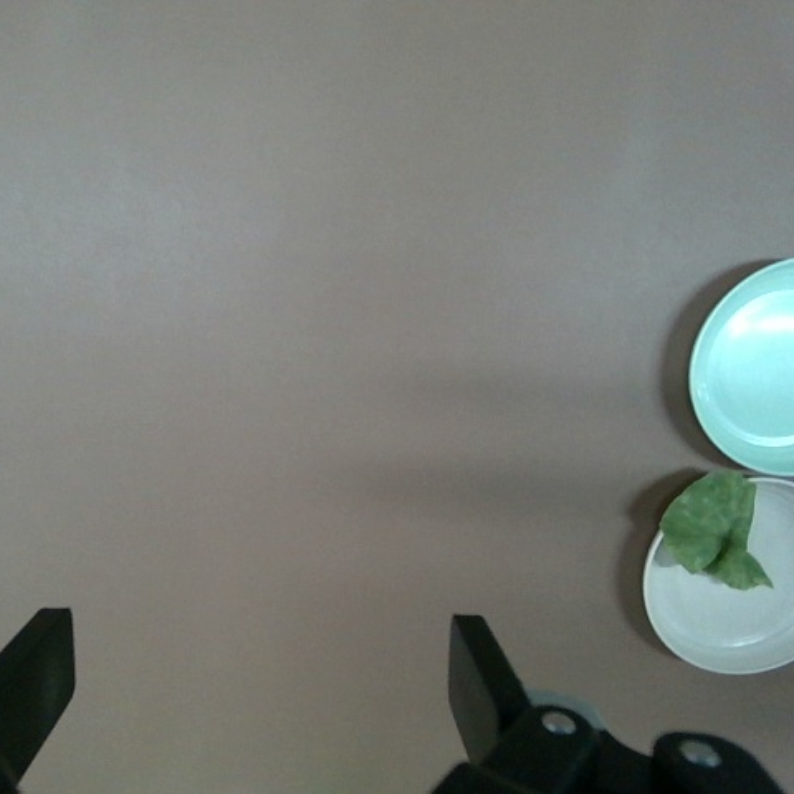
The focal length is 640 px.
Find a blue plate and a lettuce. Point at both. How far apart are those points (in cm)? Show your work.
Blue plate: at (758, 356), depth ≈ 58.7 cm
Lettuce: at (707, 520), depth ≈ 57.7 cm
Difference in the image plane ≈ 15.9 cm
Depth difference = 58.7 − 57.7 = 1.0 cm
Total distance = √(difference in the image plane² + depth difference²) = √(15.9² + 1.0²) = 15.9 cm
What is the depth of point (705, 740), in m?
0.10
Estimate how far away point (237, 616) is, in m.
0.64
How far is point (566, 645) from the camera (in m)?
0.64
